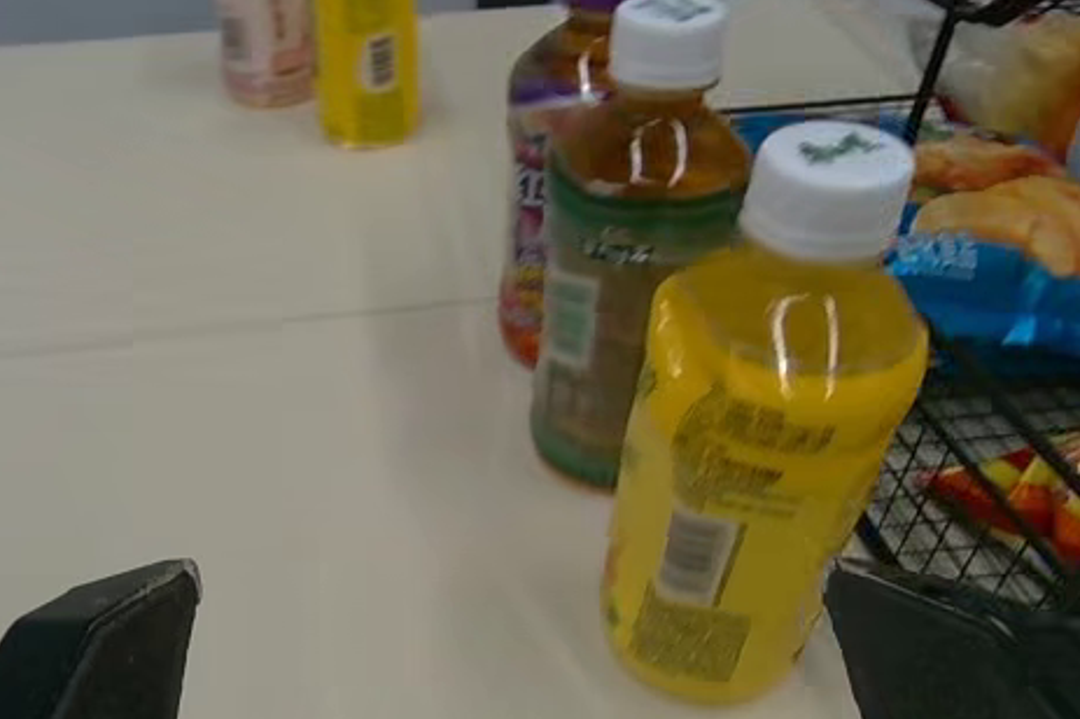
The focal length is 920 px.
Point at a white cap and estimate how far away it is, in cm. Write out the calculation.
Location: (829, 194)
Opposite edges: (754, 170), (901, 211)
Apparent size = √((901 - 754)² + (211 - 170)²) = 153 px
Physical size ≈ 3.0 cm
Depth = focal length · physical size / apparent size = 920 · 3.0 / 153 = 18.0 cm
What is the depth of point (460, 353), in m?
0.394
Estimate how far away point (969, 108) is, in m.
0.394
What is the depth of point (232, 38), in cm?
55.2
